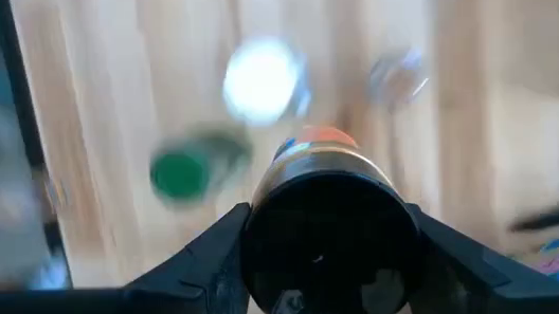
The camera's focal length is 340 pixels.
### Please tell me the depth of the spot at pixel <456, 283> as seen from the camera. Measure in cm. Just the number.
6.6

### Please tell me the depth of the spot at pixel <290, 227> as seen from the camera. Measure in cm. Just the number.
8.1

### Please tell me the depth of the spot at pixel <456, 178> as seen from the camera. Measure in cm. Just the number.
30.5

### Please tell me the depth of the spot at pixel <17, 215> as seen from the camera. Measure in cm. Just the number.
39.2

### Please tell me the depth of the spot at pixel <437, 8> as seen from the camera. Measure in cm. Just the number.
28.8

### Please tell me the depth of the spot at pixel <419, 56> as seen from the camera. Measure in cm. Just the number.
29.6

